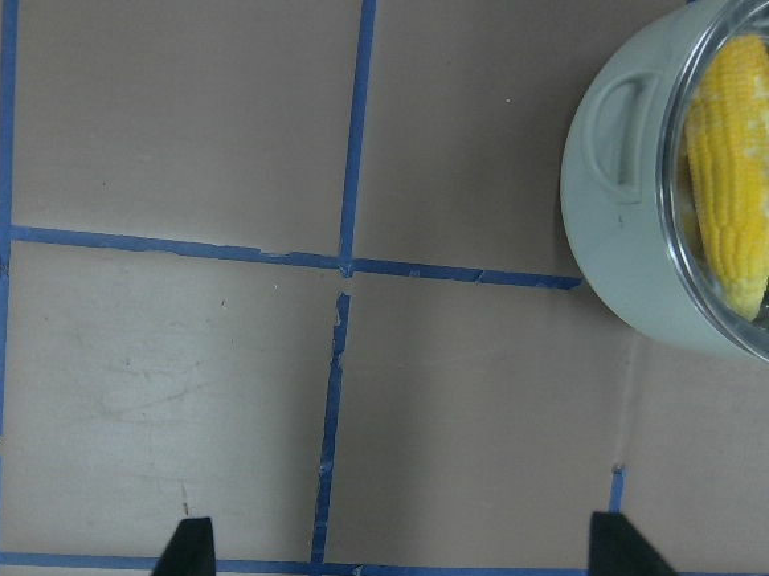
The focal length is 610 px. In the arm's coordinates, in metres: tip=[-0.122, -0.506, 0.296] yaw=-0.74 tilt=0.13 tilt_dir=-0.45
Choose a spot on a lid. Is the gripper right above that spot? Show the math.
Lid: at (744, 16)
Going straight down, the gripper lands at: (318, 357)
Offset right in the image ≈ 0.229 m
Offset up in the image ≈ 0.198 m
Image right, in the arm's axes = (cos(yaw), sin(yaw)) = (cos(-0.74), sin(-0.74)) = (0.738, -0.674)
Image up, in the arm's axes = (-sin(yaw), cos(yaw)) = (0.674, 0.738)
Move = offset right · image right + offset up · image up = 0.229 · (0.738, -0.674) + 0.198 · (0.674, 0.738) = (0.302, -0.008) m
New position = tip + move = (-0.122, -0.506) + (0.302, -0.008) = (0.180, -0.514) m
Length of the move = √(0.302² + (-0.008)²) = 0.302 m
Lined up (within 0.02 m)? 0.302 ≥ 0.02, so no
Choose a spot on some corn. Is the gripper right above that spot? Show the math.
Corn: at (725, 129)
Going straight down, the gripper lands at: (318, 357)
Offset right in the image ≈ 0.251 m
Offset up in the image ≈ 0.146 m
Image right, in the arm's axes = (cos(yaw), sin(yaw)) = (cos(-0.74), sin(-0.74)) = (0.738, -0.674)
Image up, in the arm's axes = (-sin(yaw), cos(yaw)) = (0.674, 0.738)
Move = offset right · image right + offset up · image up = 0.251 · (0.738, -0.674) + 0.146 · (0.674, 0.738) = (0.284, -0.061) m
New position = tip + move = (-0.122, -0.506) + (0.284, -0.061) = (0.162, -0.567) m
Length of the move = √(0.284² + (-0.061)²) = 0.290 m
Lined up (within 0.02 m)? 0.290 ≥ 0.02, so no
